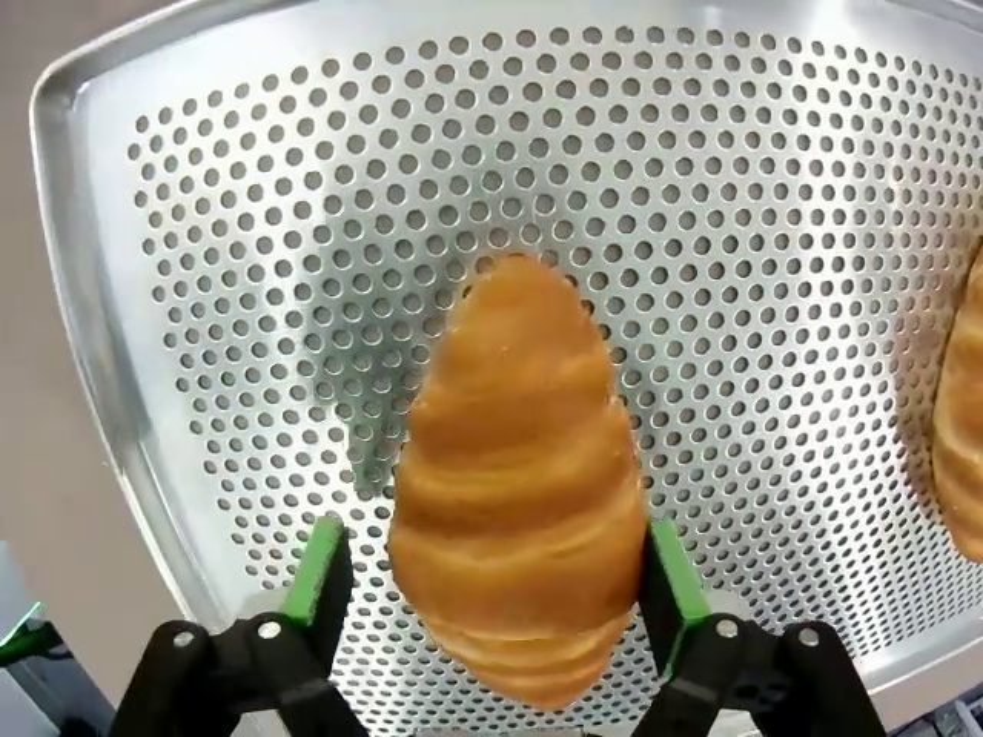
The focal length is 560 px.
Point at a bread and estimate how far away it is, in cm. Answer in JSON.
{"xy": [516, 533], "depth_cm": 12.0}
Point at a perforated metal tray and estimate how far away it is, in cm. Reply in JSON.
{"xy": [278, 183], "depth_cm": 12.9}
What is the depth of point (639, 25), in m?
0.115
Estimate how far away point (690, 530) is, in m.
0.171
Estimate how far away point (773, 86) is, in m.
0.122
